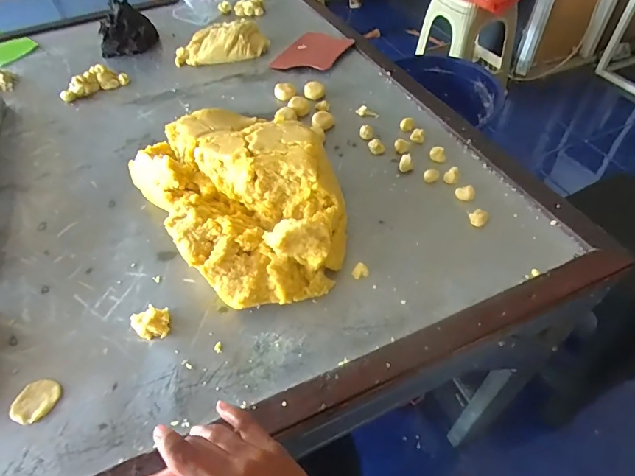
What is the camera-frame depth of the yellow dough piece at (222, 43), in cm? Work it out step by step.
Edge pixels: (175, 57), (269, 41)
Real span across the line of sight ~ 21.5 cm
Apparent span = sqrt((269 - 175)**2 + (57 - 41)**2) = 95 px
Focal length ~ 420 px
Depth = focal length * real span / apparent span = 420 * 21.5 / 95 = 95.1 cm
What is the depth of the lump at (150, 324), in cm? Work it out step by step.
Edge pixels: (130, 322), (170, 322)
Real span across the line of sight ~ 4.8 cm
Apparent span = 170 - 130 = 40 px
Depth = focal length * real span / apparent span = 420 * 4.8 / 40 = 50.4 cm
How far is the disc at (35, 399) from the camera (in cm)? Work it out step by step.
Edge pixels: (54, 380), (16, 422)
Real span across the line of sight ~ 6.1 cm
Apparent span = sqrt((54 - 16)**2 + (422 - 380)**2) = 57 px
Depth = focal length * real span / apparent span = 420 * 6.1 / 57 = 44.9 cm
